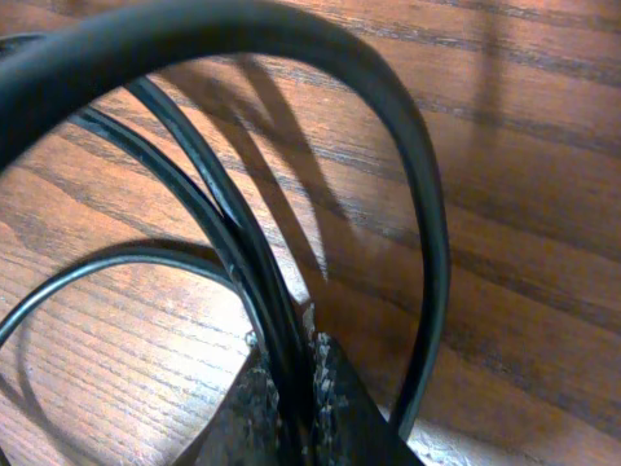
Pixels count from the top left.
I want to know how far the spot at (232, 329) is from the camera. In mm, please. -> 103 millimeters
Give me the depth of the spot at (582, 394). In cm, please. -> 8.1 centimeters
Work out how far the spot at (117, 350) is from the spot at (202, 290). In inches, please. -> 1.4 inches
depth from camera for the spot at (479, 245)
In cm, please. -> 8.4 centimeters
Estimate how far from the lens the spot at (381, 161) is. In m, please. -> 0.088 meters
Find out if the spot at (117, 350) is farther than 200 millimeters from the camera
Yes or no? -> no
